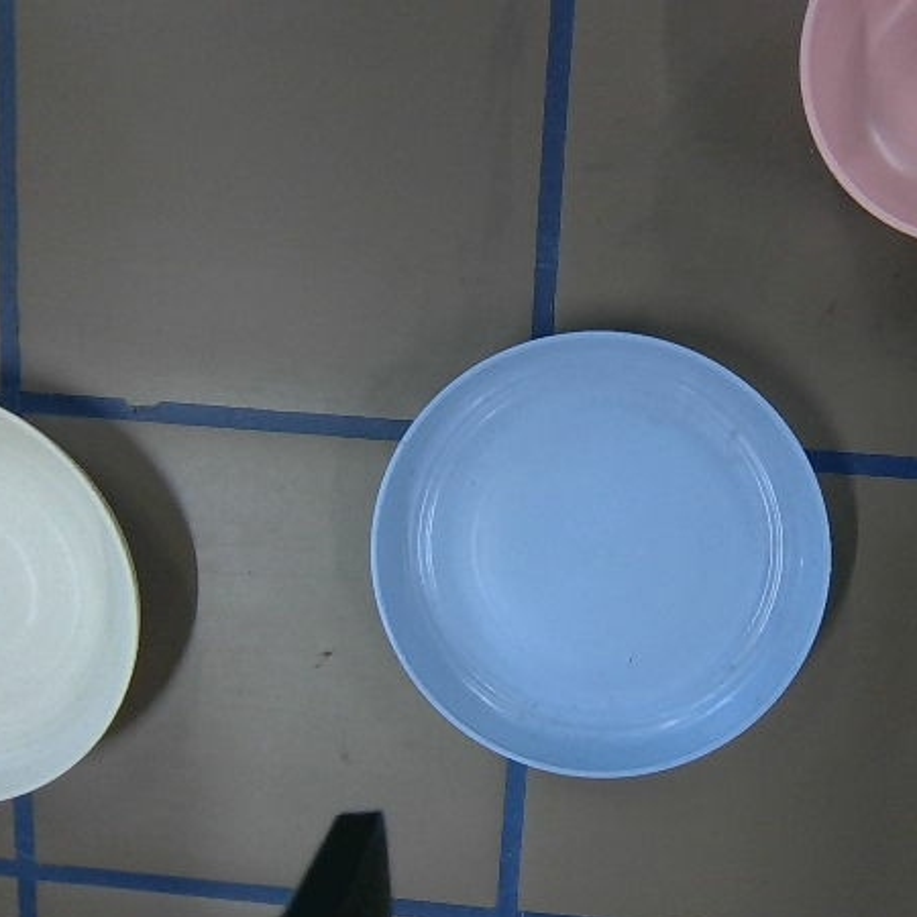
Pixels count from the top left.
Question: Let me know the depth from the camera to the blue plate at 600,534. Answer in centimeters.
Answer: 43.5 cm

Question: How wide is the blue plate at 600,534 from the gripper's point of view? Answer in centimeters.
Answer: 20.1 cm

